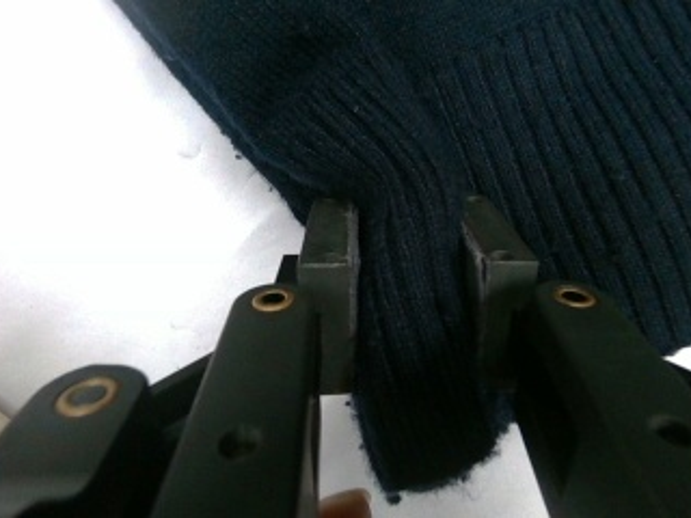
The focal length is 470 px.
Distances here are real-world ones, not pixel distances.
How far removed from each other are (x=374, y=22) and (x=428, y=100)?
21mm

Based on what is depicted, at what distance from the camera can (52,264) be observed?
11.5 cm

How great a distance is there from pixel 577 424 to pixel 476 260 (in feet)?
0.114

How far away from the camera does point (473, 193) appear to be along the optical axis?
0.110 m

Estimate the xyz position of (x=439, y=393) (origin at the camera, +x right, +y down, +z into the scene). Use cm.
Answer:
(2.0, 2.8, 9.7)

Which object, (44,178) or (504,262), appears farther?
(44,178)

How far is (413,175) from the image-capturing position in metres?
0.099

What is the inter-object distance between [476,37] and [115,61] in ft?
0.276

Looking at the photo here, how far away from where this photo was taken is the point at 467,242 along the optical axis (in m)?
0.092

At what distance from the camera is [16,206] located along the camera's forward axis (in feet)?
0.375

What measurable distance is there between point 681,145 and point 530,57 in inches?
1.64

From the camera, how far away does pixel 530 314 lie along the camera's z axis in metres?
0.076

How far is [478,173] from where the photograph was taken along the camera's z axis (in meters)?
0.111

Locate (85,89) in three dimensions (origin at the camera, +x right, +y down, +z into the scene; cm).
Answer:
(-6.0, -4.0, 11.2)

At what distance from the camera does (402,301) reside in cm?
9.6

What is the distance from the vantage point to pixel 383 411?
9.8 cm

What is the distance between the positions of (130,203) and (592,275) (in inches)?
4.43

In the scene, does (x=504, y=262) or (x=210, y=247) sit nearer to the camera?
(x=504, y=262)

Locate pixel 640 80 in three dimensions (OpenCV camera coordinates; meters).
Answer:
(0.070, -0.042, 0.106)

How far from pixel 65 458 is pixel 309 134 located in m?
0.072
